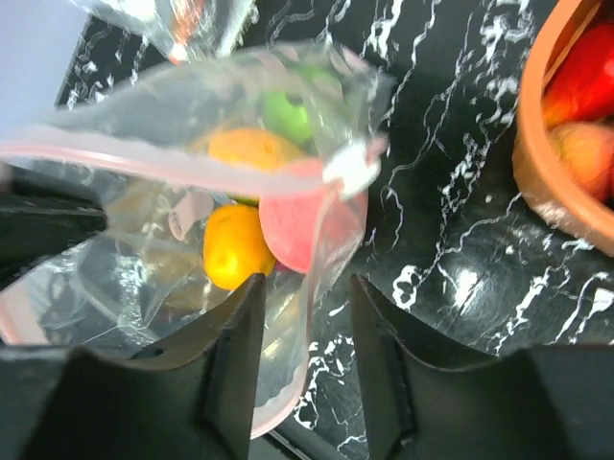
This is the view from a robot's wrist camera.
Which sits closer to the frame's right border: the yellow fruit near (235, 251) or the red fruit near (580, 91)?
The red fruit.
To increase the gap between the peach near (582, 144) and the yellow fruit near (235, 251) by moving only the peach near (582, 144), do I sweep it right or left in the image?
Right.
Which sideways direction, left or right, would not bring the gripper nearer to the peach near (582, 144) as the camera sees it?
Left.
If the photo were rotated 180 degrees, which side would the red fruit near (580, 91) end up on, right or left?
Left.
